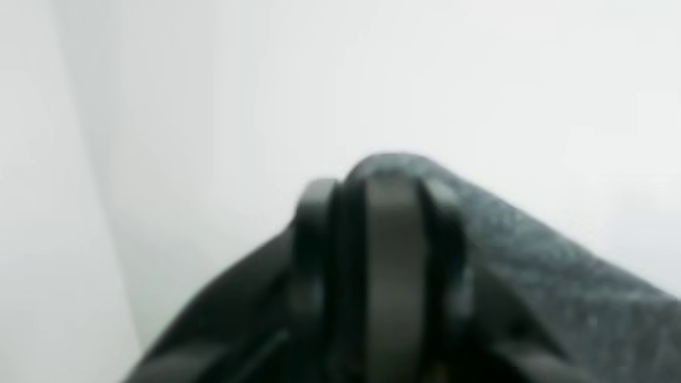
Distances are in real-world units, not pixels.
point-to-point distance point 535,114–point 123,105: 39.0 centimetres
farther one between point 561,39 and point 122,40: point 122,40
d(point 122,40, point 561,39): 39.9 centimetres
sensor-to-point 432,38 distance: 57.2 centimetres
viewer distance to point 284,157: 63.9 centimetres
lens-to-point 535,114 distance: 55.6 centimetres
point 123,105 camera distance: 68.3 centimetres
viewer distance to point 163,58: 65.7 centimetres
